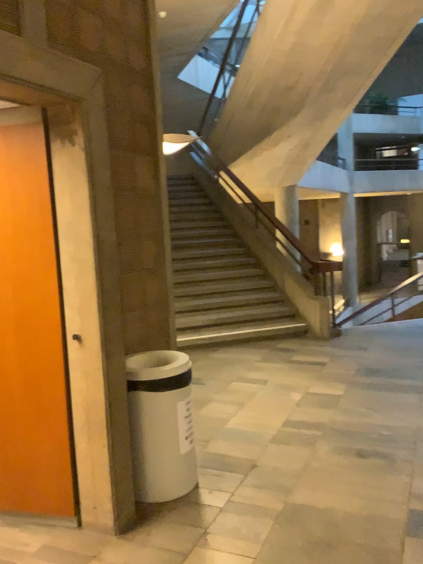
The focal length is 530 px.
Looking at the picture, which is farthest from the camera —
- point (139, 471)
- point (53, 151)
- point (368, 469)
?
point (368, 469)

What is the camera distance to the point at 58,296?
2557 millimetres

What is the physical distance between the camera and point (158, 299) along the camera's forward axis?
3.65 meters

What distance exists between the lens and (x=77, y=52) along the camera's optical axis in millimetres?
2855

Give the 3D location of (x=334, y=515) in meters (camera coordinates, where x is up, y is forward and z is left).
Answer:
(-1.16, 2.66, -0.61)

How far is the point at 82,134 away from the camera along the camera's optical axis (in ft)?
7.91

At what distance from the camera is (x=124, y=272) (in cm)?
356

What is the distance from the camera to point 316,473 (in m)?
3.08

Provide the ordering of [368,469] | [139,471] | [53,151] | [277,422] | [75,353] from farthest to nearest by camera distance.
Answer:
[277,422], [368,469], [139,471], [75,353], [53,151]

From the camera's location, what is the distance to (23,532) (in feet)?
8.77

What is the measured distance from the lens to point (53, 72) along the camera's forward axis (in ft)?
7.26

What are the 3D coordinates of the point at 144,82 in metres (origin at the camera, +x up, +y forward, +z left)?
(1.34, 3.48, 0.45)

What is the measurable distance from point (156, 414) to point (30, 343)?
772 mm

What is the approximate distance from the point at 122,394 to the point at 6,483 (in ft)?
2.66

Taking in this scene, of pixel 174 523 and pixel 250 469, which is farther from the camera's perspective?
pixel 250 469

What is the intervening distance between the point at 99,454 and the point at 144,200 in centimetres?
168

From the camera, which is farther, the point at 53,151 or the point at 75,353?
the point at 75,353

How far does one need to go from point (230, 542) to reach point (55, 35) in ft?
8.70

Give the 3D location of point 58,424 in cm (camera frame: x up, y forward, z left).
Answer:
(-71, 267, 77)

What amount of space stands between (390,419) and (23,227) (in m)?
2.79

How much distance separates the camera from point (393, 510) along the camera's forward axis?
8.80ft

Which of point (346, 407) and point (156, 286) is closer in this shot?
point (156, 286)

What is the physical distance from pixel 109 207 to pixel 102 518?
1.54 metres
